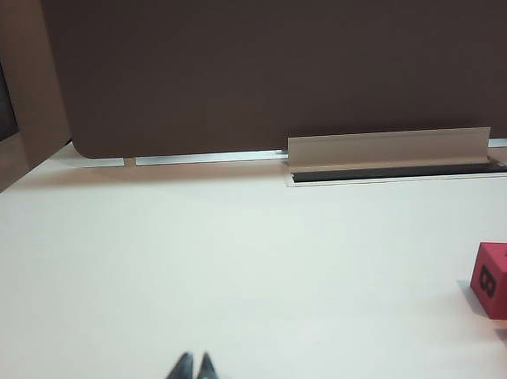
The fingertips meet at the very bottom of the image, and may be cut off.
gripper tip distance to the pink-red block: 13 inches
